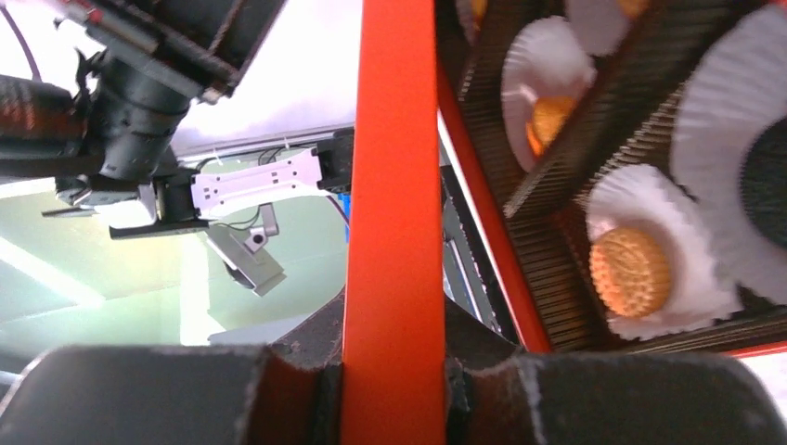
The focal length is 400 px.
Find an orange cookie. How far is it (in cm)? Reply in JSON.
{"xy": [629, 266], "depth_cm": 20.4}
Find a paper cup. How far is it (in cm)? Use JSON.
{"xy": [635, 199], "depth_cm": 19.7}
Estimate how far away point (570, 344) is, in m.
0.255
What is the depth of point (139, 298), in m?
1.904
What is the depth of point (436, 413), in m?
0.062
